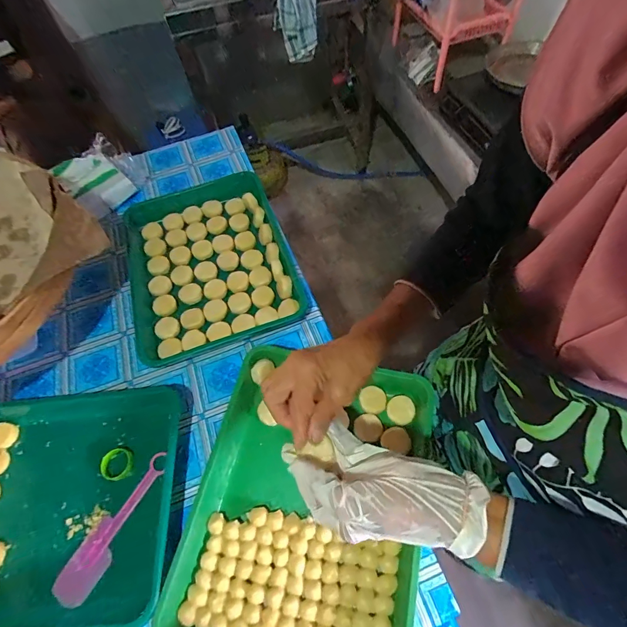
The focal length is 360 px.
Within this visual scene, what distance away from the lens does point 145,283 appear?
659mm

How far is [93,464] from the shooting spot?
1.698 ft

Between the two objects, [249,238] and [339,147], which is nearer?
[249,238]

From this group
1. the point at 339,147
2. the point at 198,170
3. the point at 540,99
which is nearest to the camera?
the point at 540,99

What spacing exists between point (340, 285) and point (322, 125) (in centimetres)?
94.8

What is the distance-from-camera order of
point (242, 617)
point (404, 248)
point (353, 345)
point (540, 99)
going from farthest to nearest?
point (404, 248)
point (242, 617)
point (353, 345)
point (540, 99)

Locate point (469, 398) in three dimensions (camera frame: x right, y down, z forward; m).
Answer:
(0.187, 0.101, 0.427)

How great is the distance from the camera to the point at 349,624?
1.333 ft

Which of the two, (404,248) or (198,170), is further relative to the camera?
(404,248)

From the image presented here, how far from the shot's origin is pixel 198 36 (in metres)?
1.175

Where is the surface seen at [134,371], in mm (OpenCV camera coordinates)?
(-291, 94, 583)

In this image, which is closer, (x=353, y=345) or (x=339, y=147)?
(x=353, y=345)

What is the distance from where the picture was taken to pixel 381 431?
0.494m

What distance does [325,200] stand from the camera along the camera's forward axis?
174.2 centimetres

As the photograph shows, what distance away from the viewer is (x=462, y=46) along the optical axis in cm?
120.2

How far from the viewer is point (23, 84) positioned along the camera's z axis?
1.391 metres

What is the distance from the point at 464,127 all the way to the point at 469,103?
0.074 metres

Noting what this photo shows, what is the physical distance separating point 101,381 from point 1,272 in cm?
22.2

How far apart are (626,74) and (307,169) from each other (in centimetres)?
177.5

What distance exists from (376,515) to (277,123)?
2092 mm

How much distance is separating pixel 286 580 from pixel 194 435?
223 mm

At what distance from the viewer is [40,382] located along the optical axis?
22.95 inches

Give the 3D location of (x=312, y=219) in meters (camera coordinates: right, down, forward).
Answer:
(-0.004, -0.440, 1.669)
